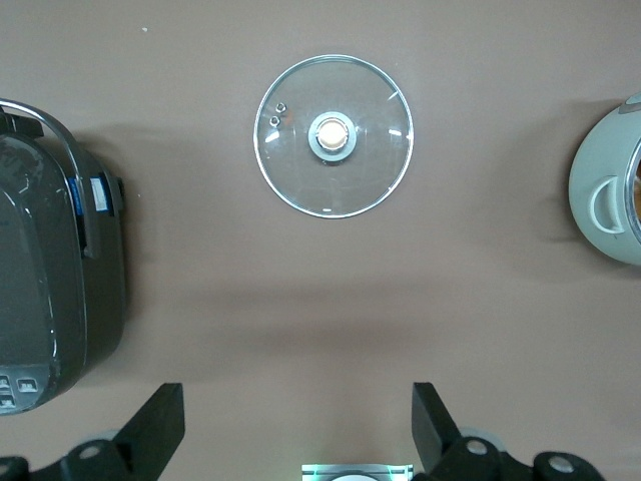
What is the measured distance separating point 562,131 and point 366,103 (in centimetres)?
29.9

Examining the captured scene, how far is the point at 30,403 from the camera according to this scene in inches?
18.15

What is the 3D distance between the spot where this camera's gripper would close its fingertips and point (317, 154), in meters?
0.449

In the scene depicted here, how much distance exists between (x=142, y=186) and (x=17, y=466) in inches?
22.24

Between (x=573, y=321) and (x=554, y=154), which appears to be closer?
(x=554, y=154)

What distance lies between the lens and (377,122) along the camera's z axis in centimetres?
58.3

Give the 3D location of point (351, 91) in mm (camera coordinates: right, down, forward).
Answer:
(41, -228, 577)

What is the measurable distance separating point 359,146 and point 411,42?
0.167 metres

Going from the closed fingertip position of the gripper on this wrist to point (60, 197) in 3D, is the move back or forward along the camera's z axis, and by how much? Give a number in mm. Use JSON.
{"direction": "forward", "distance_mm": 290}

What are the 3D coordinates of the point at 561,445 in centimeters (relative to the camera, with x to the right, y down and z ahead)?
(40.4, 34.1, 65.4)

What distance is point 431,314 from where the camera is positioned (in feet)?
2.051

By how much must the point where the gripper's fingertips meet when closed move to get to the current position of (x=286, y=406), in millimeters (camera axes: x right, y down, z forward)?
(-52, 211, 490)

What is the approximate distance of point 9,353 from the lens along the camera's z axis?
44.1 centimetres

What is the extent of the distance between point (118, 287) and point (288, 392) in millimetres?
316

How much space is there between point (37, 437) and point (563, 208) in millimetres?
955

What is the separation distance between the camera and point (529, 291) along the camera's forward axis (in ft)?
2.023

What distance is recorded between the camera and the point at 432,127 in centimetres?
58.3

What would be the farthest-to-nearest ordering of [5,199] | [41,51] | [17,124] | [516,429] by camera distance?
[516,429] > [41,51] > [17,124] > [5,199]

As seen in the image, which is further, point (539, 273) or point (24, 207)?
point (539, 273)

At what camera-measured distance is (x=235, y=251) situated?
0.615 m

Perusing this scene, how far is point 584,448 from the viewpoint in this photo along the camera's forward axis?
2.148ft

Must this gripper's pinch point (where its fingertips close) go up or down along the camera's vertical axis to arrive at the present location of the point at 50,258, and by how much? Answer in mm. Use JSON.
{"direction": "up", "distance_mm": 47}

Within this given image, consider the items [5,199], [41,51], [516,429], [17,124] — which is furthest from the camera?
[516,429]

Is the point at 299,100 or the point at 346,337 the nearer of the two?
the point at 299,100

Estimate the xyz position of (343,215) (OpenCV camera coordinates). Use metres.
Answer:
(0.030, -0.045, 0.604)

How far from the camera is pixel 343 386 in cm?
64.6

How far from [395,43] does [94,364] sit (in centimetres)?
62.3
